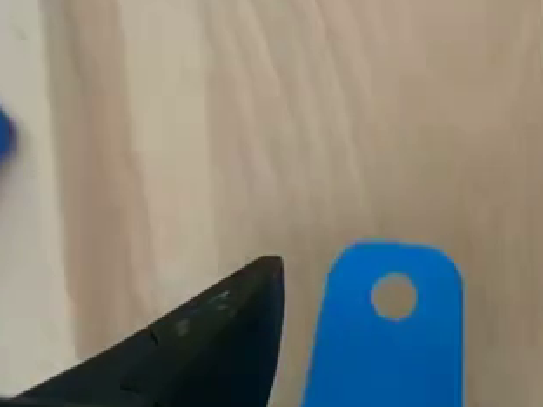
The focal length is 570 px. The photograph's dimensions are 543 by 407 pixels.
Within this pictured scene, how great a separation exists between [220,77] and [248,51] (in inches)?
0.44

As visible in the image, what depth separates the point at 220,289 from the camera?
0.092m

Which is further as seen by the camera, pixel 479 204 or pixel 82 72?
pixel 82 72

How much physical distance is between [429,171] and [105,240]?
98 mm

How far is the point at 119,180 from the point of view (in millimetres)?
178

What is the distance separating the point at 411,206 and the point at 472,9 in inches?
2.29

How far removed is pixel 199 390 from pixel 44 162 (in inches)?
5.19

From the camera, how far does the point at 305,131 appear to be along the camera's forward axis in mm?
163

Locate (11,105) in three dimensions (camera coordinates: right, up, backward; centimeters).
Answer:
(-7.7, 3.0, -18.6)

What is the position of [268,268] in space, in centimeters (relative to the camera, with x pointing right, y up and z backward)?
(0.0, -1.1, -10.0)

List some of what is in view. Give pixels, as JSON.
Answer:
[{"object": "blue cup", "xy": [375, 378]}]

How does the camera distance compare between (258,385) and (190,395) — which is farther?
(258,385)

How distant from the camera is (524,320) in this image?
0.491 feet

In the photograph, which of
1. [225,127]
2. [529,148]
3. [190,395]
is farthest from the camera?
[225,127]

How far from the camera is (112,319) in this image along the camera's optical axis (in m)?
0.180

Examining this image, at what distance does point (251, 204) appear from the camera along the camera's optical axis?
0.168 meters

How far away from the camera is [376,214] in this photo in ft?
0.522

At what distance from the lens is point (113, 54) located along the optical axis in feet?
0.581
